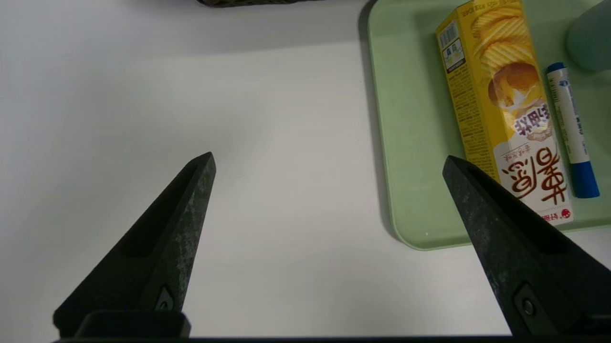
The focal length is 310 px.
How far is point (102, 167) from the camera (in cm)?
31.2
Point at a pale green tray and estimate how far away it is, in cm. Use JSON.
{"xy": [421, 138], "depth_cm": 32.4}
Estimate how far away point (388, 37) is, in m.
0.327
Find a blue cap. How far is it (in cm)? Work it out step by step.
Pixel: (582, 173)
Opposite edges: (580, 163), (587, 198)
Span in the image = √((587 - 580)² + (198 - 163)²) = 36 px
Real span ≈ 3.7 cm
Depth = focal length × real span / span in the image = 310 × 3.7 / 36 = 31.9 cm
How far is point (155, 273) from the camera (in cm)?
7.1
